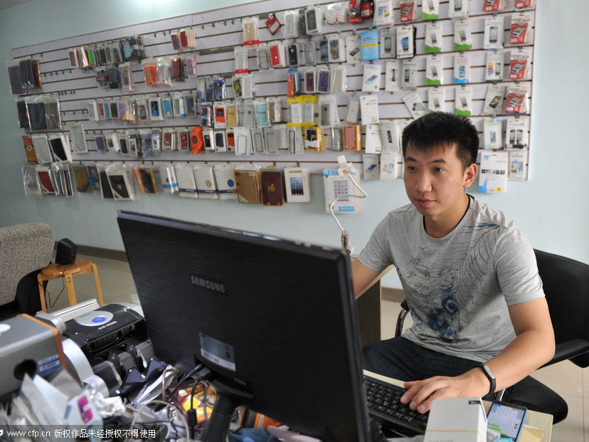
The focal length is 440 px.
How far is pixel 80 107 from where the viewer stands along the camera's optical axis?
4887mm

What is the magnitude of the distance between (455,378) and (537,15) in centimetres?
258

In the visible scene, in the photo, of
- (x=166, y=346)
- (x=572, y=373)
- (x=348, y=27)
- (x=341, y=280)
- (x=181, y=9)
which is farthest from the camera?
(x=181, y=9)

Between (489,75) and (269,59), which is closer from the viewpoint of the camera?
(489,75)

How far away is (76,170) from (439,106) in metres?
4.05

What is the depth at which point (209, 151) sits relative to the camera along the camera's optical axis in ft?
13.5

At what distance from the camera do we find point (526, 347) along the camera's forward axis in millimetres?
1181

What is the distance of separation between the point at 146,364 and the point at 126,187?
3.79 m

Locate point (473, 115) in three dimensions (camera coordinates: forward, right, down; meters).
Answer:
(2.99, 1.22, -0.72)

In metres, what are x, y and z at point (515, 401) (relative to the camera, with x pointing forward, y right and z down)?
(1.41, 0.71, 0.58)

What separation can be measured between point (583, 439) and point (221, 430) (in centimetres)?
196

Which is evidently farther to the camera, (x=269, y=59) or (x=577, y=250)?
(x=269, y=59)

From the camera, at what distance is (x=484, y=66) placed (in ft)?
9.51

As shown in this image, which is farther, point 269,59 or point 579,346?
point 269,59

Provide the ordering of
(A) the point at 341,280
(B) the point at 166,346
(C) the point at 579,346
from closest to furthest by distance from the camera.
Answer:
(A) the point at 341,280
(B) the point at 166,346
(C) the point at 579,346

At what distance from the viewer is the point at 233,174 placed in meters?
4.00

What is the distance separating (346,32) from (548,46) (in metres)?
1.35

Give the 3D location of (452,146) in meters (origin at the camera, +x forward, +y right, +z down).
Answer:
(1.43, 0.52, -0.24)

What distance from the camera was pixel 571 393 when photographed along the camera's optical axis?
2345 millimetres

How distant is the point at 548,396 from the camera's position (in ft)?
4.66

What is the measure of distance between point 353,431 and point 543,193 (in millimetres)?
2730

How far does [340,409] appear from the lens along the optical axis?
70cm

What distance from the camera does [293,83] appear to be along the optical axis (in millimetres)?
3462
